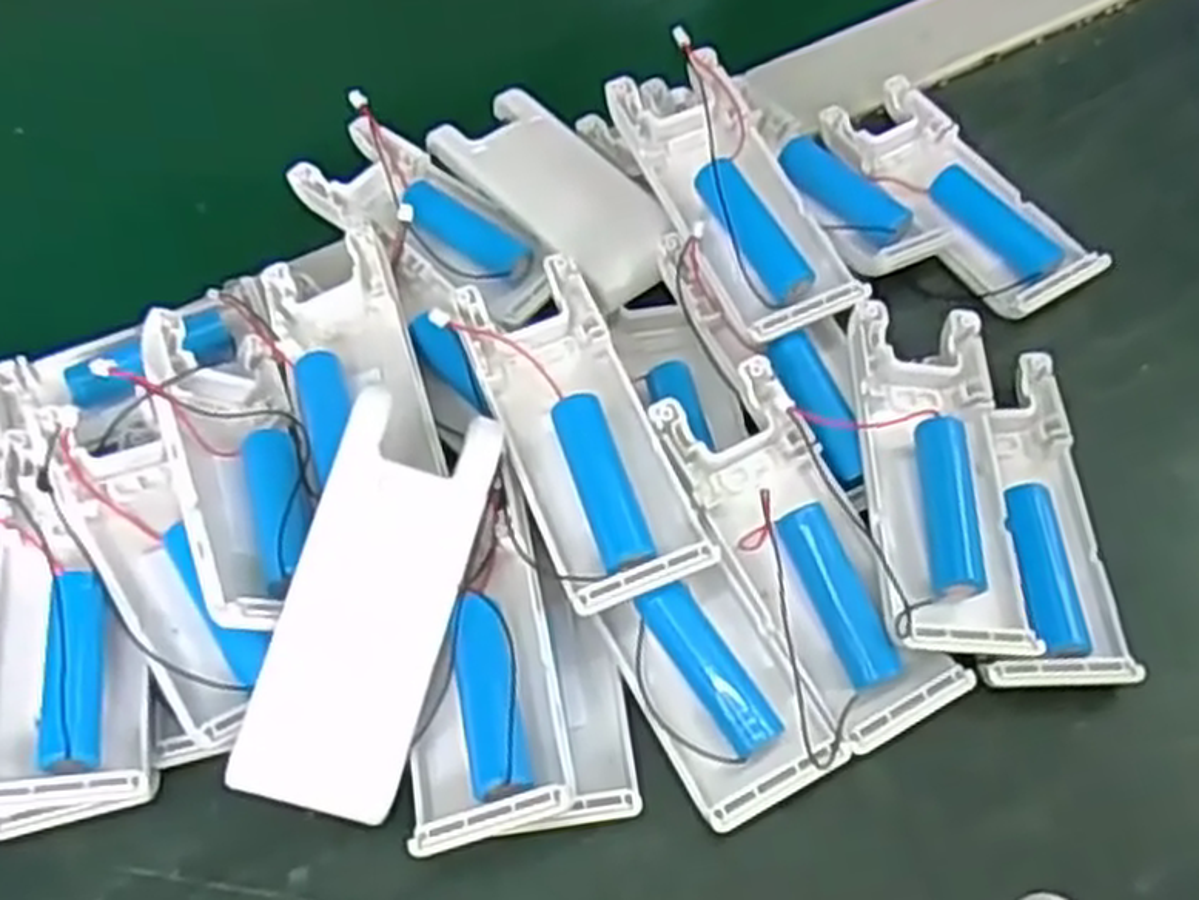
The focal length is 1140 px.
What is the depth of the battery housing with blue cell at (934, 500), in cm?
31.7
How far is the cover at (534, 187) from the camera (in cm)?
38.1
